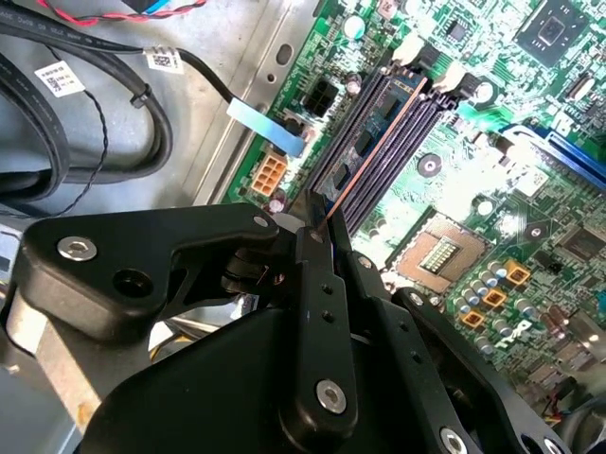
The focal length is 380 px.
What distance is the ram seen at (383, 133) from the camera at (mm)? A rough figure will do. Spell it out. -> one hundred sixty-nine millimetres
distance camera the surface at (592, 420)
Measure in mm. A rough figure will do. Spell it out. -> one hundred ninety-three millimetres
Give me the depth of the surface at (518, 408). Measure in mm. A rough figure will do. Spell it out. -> eighty-five millimetres
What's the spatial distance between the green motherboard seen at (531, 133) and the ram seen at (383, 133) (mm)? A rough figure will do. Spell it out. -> sixty-four millimetres
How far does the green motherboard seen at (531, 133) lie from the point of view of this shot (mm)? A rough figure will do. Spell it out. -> one hundred sixty-two millimetres
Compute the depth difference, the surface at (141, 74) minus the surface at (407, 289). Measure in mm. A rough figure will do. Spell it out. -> fifty-one millimetres
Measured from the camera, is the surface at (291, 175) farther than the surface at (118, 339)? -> yes
